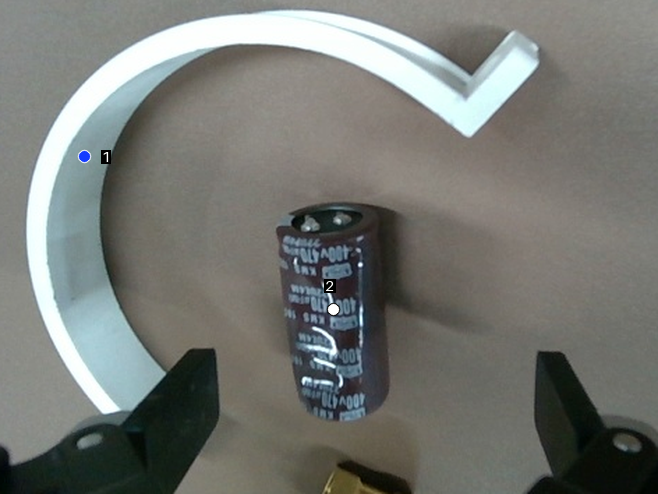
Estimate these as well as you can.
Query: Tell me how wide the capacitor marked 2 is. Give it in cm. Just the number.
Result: 2.9
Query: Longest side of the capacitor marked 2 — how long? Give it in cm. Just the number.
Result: 6.6
